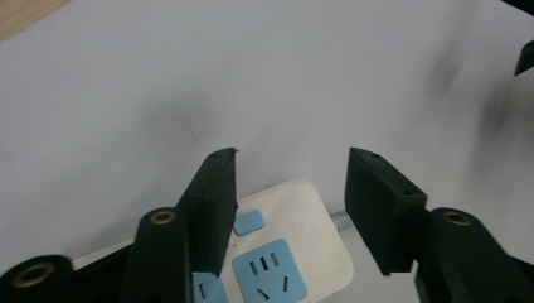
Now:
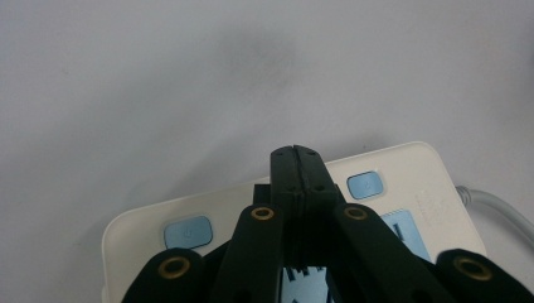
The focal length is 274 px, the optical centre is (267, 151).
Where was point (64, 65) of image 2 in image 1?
[11, 146]
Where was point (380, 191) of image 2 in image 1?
[262, 225]
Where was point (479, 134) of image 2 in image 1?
hidden
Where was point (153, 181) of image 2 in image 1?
[85, 234]
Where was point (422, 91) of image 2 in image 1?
[323, 128]
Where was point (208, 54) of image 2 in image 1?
[133, 122]
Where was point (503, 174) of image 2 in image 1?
hidden
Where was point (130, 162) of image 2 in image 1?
[66, 221]
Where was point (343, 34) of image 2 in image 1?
[252, 88]
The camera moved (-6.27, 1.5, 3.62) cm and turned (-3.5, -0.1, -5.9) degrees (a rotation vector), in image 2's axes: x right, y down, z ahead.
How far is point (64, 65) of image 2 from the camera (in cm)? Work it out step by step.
Same point in image 1: (11, 146)
Lens distortion: small
With the camera's turn undone = (11, 146) rotated by (3.5, 0.1, 5.9) degrees = (13, 103)
Disparity in x = 13 - 64 = -51 px
Pixels from centre = 13 - 267 = -254 px
Depth = (focal length * move right - pixels from centre * move ahead) / disparity = (274 * (-6.27) - (-254) * 3.62) / (-51) = (-1717.98 - (-919.48)) / (-51) = -798.5 / (-51) = 15.7 cm
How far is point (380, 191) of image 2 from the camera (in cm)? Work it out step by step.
Same point in image 1: (262, 225)
Lens distortion: small
With the camera's turn undone = (262, 225) rotated by (3.5, 0.1, 5.9) degrees = (256, 206)
Disparity in x = 256 - 380 = -124 px
Pixels from centre = 256 - 267 = -11 px
Depth = (focal length * move right - pixels from centre * move ahead) / disparity = (274 * (-6.27) - (-11) * 3.62) / (-124) = (-1717.98 - (-39.82)) / (-124) = -1678.16 / (-124) = 13.5 cm
